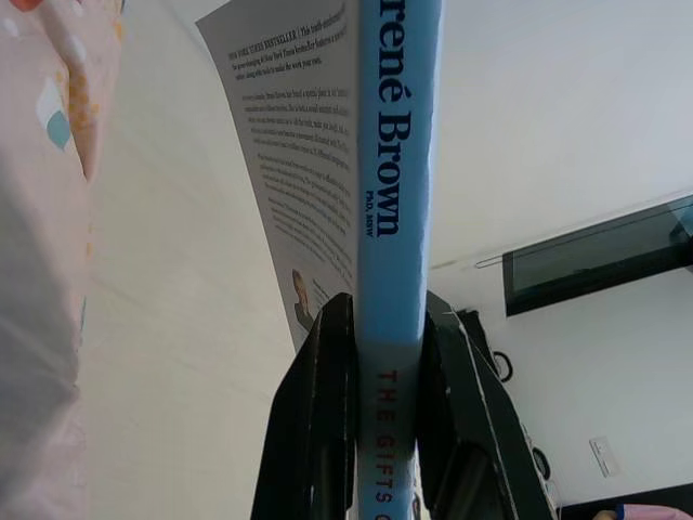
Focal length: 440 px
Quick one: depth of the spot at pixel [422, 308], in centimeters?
7.4 centimeters
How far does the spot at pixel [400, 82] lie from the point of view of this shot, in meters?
0.063 meters
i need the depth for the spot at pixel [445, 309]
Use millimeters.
85 millimeters
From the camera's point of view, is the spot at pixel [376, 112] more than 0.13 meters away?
no
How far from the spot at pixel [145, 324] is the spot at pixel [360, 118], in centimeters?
38.9 centimeters
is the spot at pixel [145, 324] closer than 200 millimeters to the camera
no
